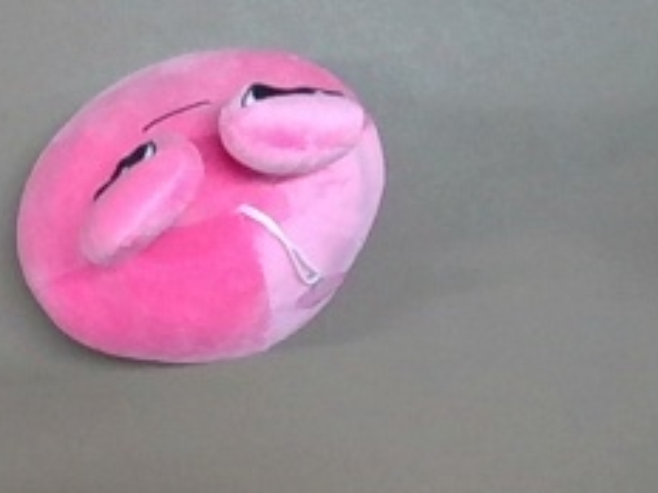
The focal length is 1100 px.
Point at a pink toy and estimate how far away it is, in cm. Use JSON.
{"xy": [197, 213], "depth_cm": 49.0}
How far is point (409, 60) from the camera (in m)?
0.617
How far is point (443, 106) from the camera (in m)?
0.622
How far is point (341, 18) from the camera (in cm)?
61.3
